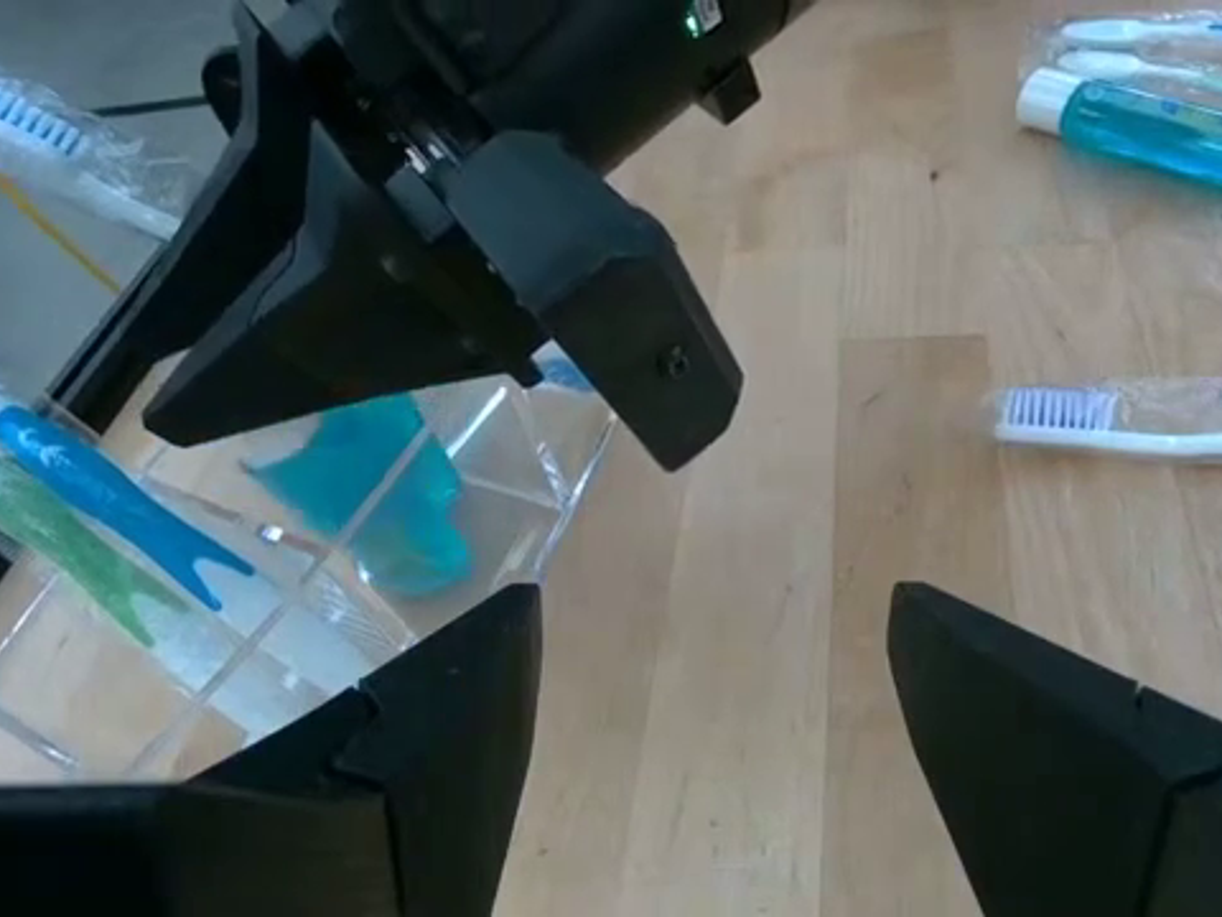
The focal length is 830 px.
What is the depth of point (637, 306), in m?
0.114
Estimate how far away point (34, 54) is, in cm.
321.8
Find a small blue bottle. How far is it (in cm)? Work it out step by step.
Position in the image: (1207, 143)
Endpoints: (1140, 163), (1157, 94)
Span in the image = √((1157 − 1140)² + (163 − 94)²) = 71 px
Physical span ≈ 2.6 cm
Distance from the camera = focal length × physical span ÷ span in the image = 830 × 2.6 ÷ 71 = 30.4 cm
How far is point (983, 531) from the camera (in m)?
0.231
